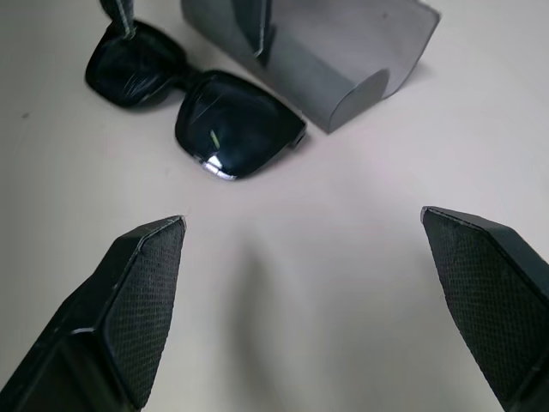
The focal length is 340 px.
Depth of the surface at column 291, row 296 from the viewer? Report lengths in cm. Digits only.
14.5

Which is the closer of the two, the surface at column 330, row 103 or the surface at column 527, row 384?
surface at column 527, row 384

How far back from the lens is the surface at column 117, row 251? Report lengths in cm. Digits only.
6.9

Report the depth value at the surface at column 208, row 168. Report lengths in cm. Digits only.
17.9

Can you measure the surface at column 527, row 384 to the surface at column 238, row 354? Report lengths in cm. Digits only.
9.3

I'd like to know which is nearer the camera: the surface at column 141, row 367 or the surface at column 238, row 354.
surface at column 141, row 367

